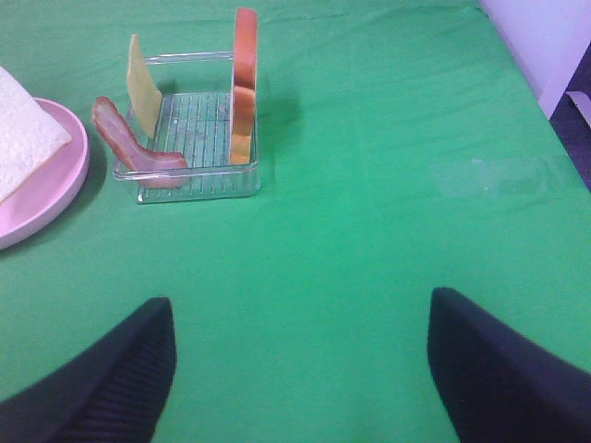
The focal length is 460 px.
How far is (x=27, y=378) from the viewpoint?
35.1cm

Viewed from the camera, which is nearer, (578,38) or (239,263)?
(239,263)

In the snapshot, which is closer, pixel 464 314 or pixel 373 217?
pixel 464 314

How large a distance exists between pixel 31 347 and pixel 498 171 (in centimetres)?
45.2

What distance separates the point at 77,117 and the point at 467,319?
49.4cm

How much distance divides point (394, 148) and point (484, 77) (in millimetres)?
174

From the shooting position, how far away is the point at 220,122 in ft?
1.73

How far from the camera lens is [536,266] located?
40.4 centimetres

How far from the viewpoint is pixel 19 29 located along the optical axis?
2.130 feet

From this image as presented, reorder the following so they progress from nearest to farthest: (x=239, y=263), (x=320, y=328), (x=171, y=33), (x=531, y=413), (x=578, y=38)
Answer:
(x=531, y=413) < (x=320, y=328) < (x=239, y=263) < (x=578, y=38) < (x=171, y=33)

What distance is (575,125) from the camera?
23.00 inches

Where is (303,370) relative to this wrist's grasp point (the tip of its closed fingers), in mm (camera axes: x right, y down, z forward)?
(6, 94, 230)

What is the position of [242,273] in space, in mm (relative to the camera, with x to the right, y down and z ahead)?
(-47, 60, 404)

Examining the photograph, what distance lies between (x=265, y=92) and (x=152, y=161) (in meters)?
0.17

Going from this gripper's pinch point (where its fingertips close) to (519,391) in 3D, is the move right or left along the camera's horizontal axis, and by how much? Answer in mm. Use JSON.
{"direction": "right", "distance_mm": 37}

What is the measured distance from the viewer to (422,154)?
49.1 cm

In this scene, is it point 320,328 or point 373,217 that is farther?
point 373,217

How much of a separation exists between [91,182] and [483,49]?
0.51 meters

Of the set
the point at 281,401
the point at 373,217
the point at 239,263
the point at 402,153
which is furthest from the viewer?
the point at 402,153

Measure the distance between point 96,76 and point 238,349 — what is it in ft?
1.34

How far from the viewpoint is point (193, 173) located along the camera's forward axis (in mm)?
435

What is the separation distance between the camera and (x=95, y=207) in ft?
1.49

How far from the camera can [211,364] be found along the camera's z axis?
13.98 inches

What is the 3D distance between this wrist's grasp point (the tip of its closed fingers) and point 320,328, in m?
0.26

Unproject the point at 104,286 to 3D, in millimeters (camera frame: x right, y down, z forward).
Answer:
(-164, 70, 399)

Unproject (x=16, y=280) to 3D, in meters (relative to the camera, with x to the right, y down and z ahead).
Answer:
(-0.242, 0.065, 0.404)

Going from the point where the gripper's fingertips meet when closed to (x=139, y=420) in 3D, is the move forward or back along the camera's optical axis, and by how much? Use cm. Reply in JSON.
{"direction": "back", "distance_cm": 2.4}
